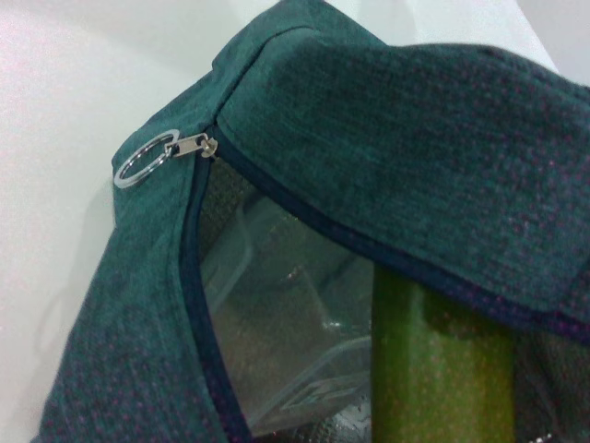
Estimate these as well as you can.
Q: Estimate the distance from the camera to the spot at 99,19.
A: 272 mm.
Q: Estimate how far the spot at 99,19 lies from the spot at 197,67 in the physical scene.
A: 54 mm.
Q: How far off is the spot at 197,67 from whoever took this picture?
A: 305 mm.
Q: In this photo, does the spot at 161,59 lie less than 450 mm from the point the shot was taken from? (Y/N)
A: Y.
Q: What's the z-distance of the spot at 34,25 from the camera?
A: 251 mm.
